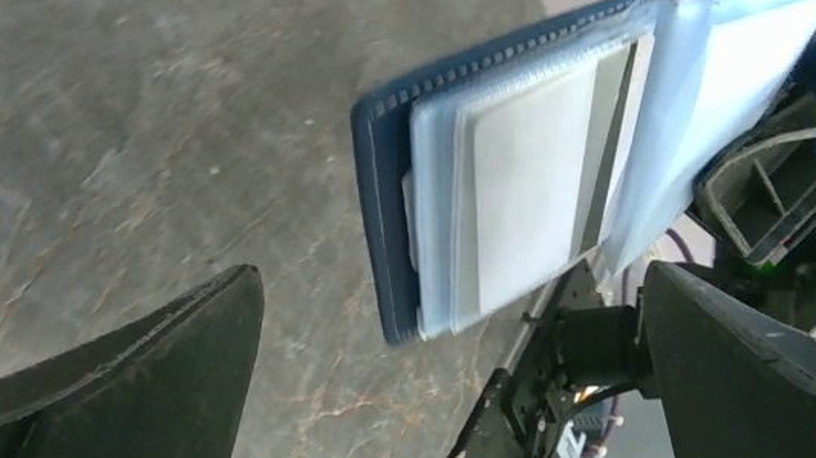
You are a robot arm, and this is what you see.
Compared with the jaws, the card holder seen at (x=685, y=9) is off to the right.
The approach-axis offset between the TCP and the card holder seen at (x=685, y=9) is 5.5 cm.
